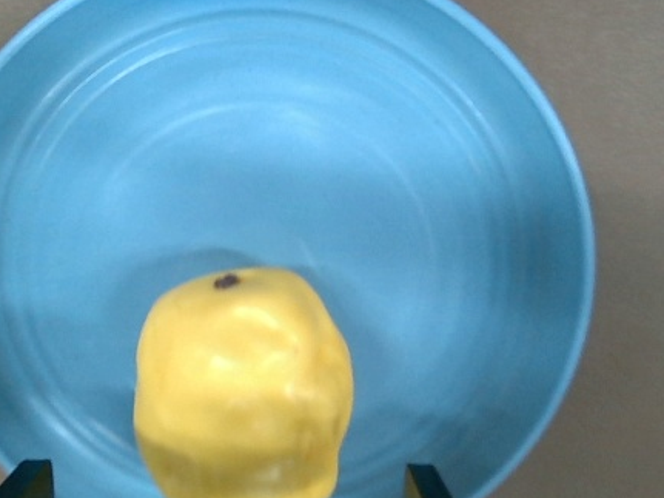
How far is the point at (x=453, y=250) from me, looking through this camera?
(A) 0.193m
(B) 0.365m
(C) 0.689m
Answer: A
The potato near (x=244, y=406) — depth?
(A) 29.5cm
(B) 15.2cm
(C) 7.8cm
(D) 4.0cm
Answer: B
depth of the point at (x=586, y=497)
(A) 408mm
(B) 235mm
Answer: B
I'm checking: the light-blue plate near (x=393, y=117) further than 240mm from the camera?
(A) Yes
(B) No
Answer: B
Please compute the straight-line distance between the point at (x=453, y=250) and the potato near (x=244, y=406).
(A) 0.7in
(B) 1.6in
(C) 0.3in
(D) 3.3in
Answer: D
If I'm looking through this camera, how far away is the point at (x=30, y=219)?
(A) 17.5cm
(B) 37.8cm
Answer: A
